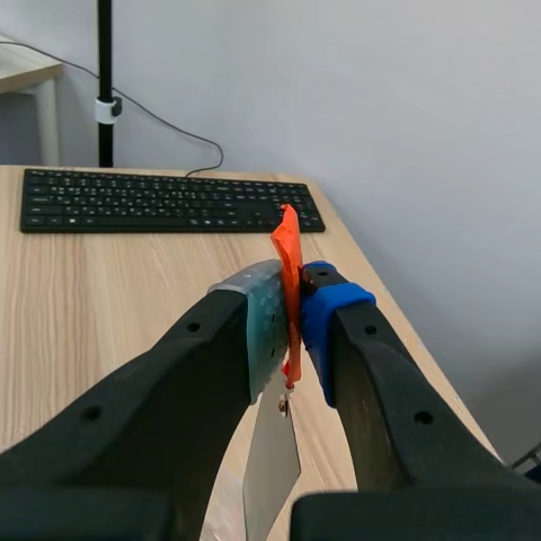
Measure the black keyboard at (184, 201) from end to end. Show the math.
Actual span: about 40.7 cm
Endpoints: (23, 201), (312, 201)
Span in the image = 312 - 23 = 289 px
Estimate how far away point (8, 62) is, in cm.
75.8
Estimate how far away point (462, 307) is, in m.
0.90
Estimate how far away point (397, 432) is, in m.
0.06
